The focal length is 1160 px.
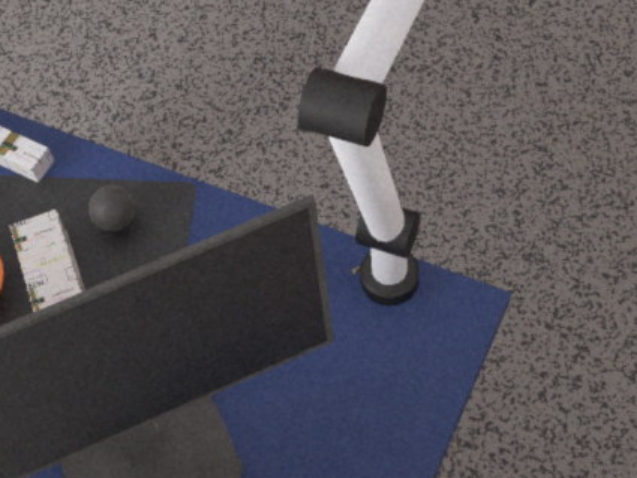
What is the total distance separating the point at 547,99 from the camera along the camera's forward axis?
2.676m

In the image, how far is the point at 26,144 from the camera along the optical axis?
5.751ft

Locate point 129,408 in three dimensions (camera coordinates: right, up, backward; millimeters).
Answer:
(-225, -202, -1372)

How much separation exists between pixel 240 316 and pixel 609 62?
5.509 feet

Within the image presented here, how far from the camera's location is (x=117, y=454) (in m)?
1.525

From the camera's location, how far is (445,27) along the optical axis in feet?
9.193

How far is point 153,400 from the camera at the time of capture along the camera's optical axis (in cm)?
138.3

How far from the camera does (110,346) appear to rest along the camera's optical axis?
1233mm

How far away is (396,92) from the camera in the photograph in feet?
8.913

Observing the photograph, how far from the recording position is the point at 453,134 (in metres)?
2.647

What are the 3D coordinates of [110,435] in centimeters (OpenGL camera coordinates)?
(-25.5, -24.0, -140.8)
